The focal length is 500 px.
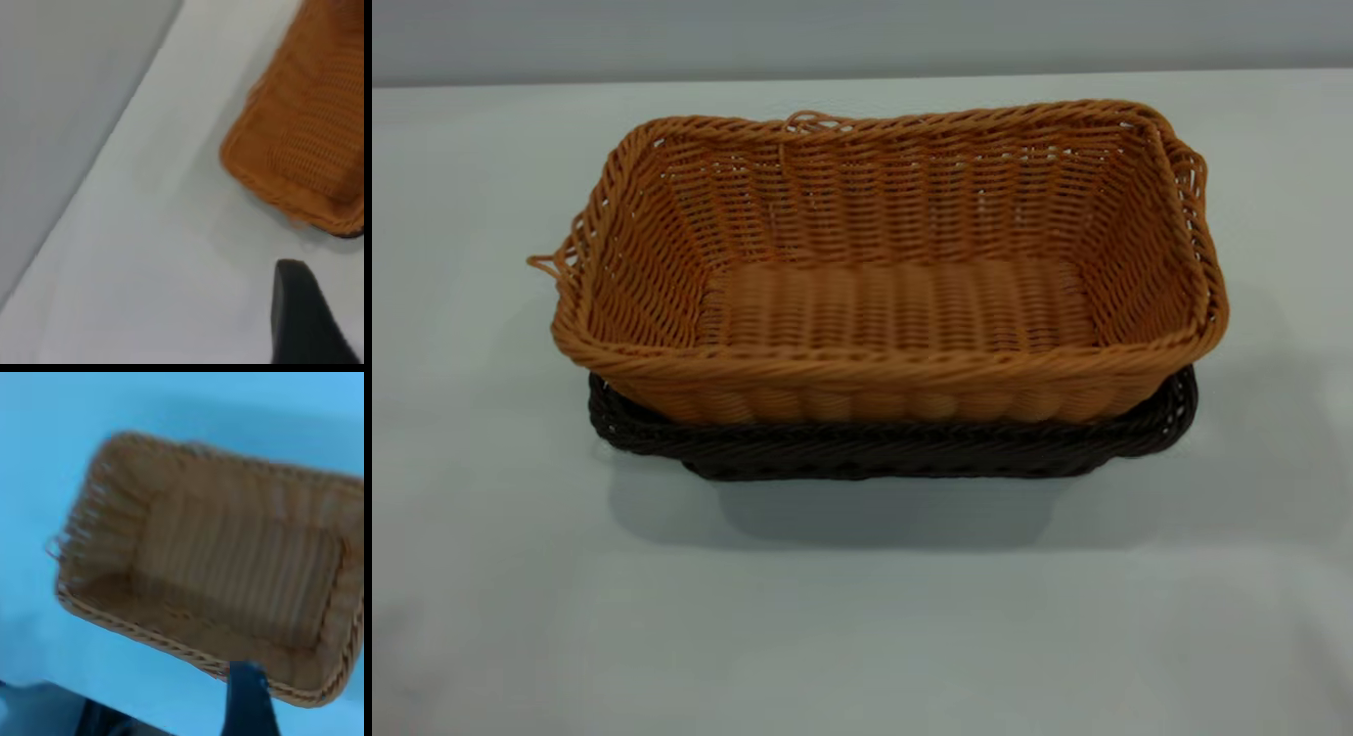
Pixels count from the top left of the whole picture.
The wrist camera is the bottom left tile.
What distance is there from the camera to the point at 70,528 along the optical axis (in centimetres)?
52.2

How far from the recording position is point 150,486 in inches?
23.88

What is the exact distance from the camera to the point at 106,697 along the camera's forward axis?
64.0cm

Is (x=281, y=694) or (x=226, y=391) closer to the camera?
(x=281, y=694)

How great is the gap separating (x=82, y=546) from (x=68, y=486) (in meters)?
0.18

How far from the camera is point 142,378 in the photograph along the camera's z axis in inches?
26.11

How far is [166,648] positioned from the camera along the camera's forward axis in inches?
18.34

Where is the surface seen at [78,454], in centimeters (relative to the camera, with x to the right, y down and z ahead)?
(-14.3, -13.9, 69.0)

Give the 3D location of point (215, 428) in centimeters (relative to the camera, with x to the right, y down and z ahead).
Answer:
(4.1, -15.5, 62.3)

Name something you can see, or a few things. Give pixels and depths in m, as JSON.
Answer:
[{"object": "brown basket", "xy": [230, 573], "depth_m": 0.589}]

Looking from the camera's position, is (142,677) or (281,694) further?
(142,677)

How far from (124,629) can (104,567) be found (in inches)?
4.76

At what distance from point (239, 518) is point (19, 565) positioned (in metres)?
0.33

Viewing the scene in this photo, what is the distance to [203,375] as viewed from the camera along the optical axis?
2.079ft

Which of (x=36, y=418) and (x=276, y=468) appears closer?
(x=276, y=468)

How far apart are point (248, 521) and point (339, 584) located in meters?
0.12

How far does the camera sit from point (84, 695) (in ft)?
2.14

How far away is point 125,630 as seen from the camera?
1.586ft
